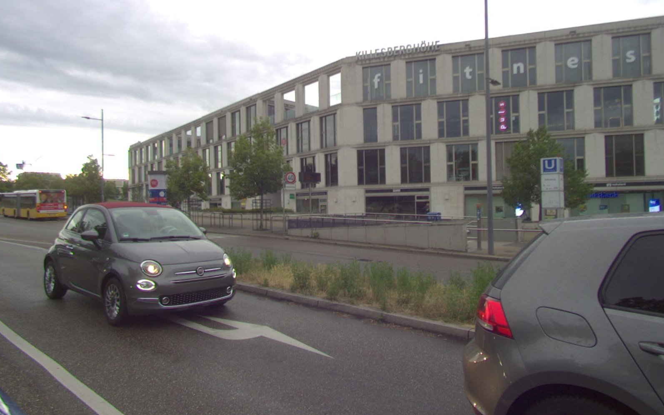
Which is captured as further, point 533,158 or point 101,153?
point 101,153

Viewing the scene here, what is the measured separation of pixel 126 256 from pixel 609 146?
128ft

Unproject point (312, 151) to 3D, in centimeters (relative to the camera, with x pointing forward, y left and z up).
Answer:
(4442, 209, 579)

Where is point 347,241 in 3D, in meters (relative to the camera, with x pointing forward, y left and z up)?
(18.64, -0.67, -1.45)

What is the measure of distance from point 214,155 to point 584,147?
4812 centimetres

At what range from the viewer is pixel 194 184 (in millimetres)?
28783

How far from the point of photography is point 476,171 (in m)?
37.4

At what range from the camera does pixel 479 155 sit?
36909 mm

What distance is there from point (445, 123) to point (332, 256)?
90.0 feet

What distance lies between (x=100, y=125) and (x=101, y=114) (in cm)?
99

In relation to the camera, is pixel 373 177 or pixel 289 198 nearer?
pixel 373 177

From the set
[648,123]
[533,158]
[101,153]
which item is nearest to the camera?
[533,158]

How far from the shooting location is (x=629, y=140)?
33853 mm

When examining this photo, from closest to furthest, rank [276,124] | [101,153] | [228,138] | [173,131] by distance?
[101,153]
[276,124]
[228,138]
[173,131]

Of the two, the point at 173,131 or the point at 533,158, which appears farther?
the point at 173,131

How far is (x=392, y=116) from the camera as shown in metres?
39.6

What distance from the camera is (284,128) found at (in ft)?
160

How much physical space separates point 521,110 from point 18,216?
171 feet

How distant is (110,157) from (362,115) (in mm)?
24620

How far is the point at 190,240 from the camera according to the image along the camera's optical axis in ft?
19.3

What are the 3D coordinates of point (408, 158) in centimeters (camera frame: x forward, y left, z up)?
(3919, -725, 451)

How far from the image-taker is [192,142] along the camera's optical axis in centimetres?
6824

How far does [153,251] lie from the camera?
511cm
